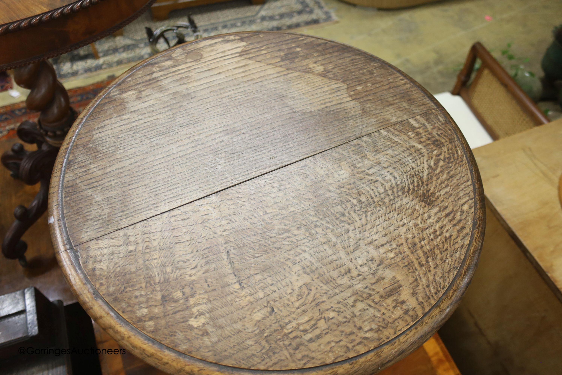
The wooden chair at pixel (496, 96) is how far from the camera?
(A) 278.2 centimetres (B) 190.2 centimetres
B
